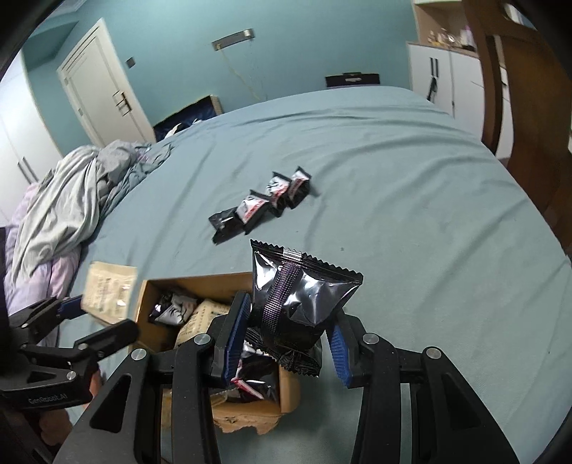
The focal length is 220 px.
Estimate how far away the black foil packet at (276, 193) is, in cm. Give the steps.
Physical size ≈ 6.8 cm
Opposite edges: (273, 213), (280, 173)
Size in pixels = sqrt((280 - 273)^2 + (213 - 173)^2) = 41 px
Depth = focal length * physical size / size in pixels = 220 * 6.8 / 41 = 36.5 cm
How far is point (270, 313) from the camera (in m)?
0.098
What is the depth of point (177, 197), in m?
0.466
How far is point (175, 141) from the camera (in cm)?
80.9
